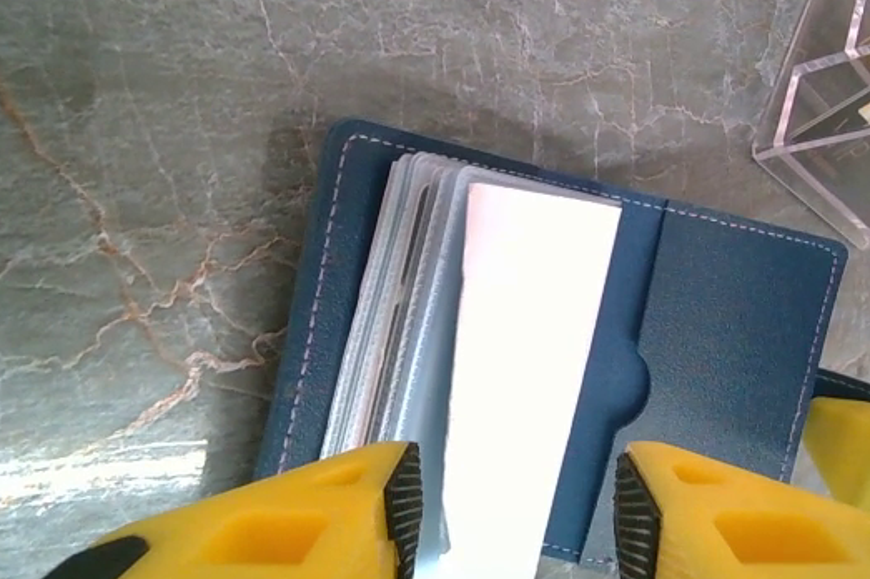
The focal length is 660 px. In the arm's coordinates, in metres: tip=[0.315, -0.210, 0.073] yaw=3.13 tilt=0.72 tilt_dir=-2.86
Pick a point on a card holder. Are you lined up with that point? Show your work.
Card holder: pixel (714, 310)
Spot straight below the gripper: (355, 352)
Gap right in the image ≈ 0.096 m
Gap up in the image ≈ -0.011 m, ignoring height (the point only appears above the landing spot because of the viewpoint)
Image right, in the arm's axes = (cos(yaw), sin(yaw)) = (cos(3.13), sin(3.13)) = (-1.000, 0.012)
Image up, in the arm's axes = (-sin(yaw), cos(yaw)) = (-0.012, -1.000)
Move = gap right × image right + gap up × image up = 0.096 × (-1.000, 0.012) + (-0.011) × (-0.012, -1.000) = (-0.096, 0.012) m
New position = tip + move = (0.315, -0.210) + (-0.096, 0.012) = (0.219, -0.198) m
Distance to move = √((-0.096)² + 0.012²) = 0.097 m
Lined up (within 0.02 m)? 0.097 ≥ 0.02, so no
